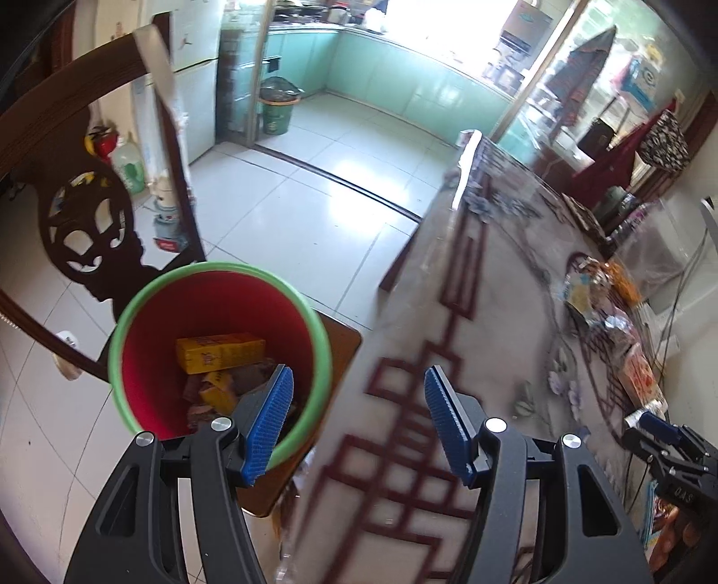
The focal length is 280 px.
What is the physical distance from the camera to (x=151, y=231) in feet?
3.23

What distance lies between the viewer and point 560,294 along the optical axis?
341 mm

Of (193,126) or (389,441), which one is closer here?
(389,441)

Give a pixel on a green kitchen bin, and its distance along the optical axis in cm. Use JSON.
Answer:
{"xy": [278, 107], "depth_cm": 137.6}

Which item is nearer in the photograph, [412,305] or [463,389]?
[463,389]

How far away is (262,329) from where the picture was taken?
1.265ft

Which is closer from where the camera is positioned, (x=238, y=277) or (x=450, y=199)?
(x=238, y=277)

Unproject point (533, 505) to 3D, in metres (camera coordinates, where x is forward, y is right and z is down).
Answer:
(0.178, 0.174, 0.203)

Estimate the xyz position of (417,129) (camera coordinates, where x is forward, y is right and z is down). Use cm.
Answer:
(218.1, 54.3, -162.4)

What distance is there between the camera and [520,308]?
0.29 m

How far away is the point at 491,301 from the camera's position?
28.1 cm

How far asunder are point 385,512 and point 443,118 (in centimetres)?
272.1

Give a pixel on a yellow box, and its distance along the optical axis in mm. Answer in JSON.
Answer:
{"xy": [220, 353], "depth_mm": 349}

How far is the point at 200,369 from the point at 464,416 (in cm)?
35.4

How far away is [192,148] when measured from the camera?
117.2 cm

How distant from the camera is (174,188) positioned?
36.8 cm

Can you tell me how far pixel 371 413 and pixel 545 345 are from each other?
0.24 meters

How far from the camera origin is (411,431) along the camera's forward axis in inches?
7.51

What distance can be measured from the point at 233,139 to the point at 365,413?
71.83 inches
